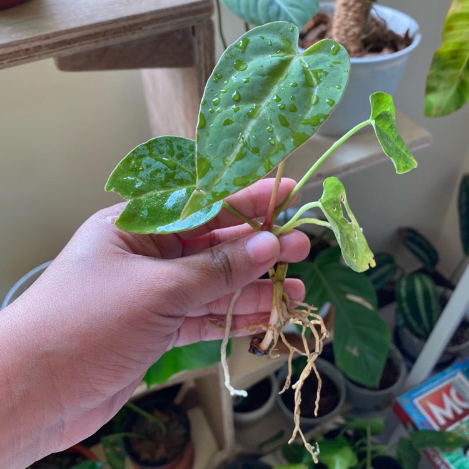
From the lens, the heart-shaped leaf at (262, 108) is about 32.8 centimetres away.
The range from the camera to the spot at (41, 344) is 39.7 centimetres.
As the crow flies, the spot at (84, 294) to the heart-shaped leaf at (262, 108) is 16.0 centimetres.
